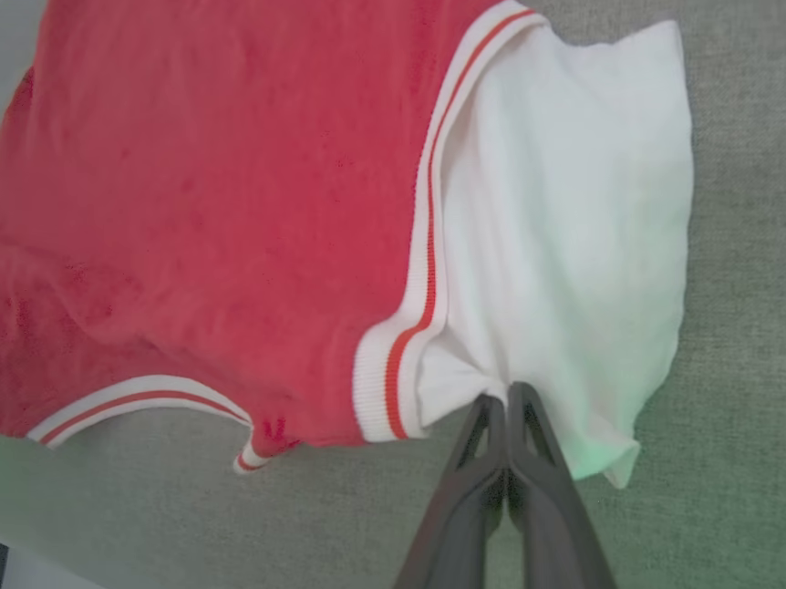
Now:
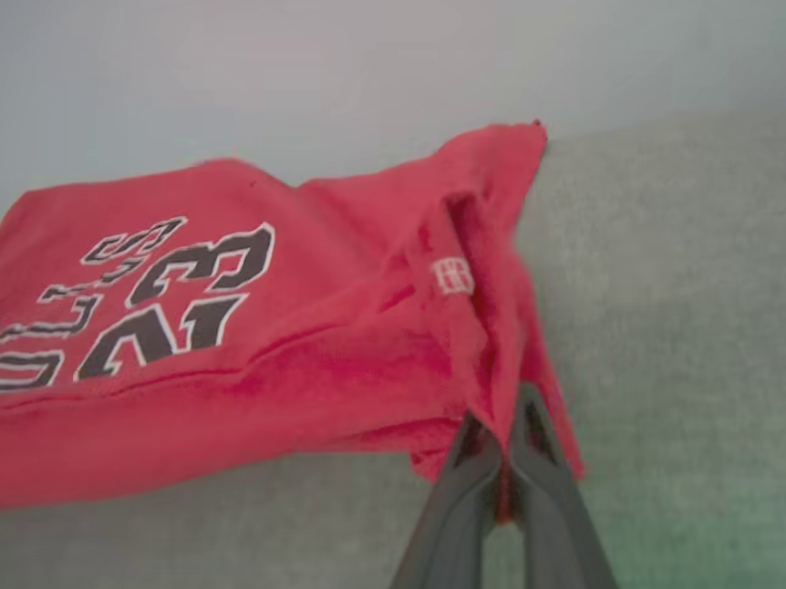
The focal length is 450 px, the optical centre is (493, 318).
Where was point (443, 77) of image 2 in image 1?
out of view
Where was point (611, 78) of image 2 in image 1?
out of view
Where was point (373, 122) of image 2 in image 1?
out of view
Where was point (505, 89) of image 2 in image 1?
out of view
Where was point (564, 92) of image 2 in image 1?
out of view
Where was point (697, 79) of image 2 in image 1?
out of view
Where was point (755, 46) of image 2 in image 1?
out of view
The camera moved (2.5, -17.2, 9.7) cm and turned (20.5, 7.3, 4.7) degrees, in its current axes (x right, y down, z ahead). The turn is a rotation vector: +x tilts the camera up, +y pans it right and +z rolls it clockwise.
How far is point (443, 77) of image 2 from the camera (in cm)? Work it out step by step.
In image 1: out of view, so can't triangulate
Depth ≈ 29.3 cm
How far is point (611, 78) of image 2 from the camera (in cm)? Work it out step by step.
In image 1: out of view, so can't triangulate
Depth ≈ 29.9 cm
